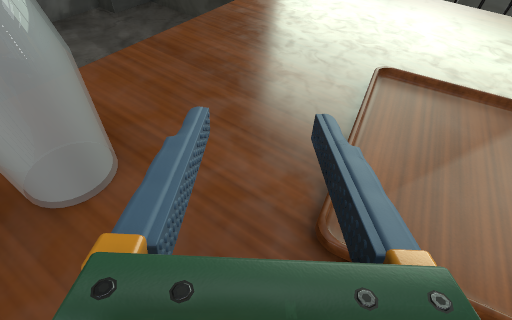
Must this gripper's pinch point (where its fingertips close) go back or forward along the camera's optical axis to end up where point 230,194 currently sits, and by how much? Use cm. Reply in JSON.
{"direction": "forward", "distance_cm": 9.0}

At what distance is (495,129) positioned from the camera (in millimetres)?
331

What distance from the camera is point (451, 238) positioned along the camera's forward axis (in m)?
0.232

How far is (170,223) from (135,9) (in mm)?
2754

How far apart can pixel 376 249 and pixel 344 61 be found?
1.341ft

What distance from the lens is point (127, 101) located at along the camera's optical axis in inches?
13.40

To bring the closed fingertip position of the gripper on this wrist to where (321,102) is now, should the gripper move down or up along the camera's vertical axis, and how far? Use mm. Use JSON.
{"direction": "up", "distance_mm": 52}

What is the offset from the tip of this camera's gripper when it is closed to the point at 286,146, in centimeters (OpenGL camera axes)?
(3.0, -0.7, -13.6)

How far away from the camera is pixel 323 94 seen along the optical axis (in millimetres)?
372

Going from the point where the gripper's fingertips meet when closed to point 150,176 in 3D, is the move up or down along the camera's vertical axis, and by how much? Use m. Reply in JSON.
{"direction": "down", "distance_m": 0.028}

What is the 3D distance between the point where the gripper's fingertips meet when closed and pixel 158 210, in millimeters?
93

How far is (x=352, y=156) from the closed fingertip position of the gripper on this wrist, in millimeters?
62

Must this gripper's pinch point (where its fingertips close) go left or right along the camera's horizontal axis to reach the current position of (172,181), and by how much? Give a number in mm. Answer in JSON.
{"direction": "left", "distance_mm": 34}

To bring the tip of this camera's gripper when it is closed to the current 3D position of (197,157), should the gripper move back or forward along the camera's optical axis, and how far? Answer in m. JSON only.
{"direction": "back", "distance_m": 0.036}

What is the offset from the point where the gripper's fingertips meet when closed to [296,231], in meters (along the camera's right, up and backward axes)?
(0.031, -0.082, -0.069)

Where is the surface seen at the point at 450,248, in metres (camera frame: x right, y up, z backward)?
(0.156, -0.071, -0.226)

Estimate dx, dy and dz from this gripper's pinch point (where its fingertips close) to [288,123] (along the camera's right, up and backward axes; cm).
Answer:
(3.5, 2.1, -16.2)

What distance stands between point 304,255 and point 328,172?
11.7cm

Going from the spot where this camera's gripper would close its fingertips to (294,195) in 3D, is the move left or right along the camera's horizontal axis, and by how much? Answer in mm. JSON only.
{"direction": "right", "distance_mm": 32}

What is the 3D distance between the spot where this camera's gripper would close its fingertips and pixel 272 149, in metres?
0.133
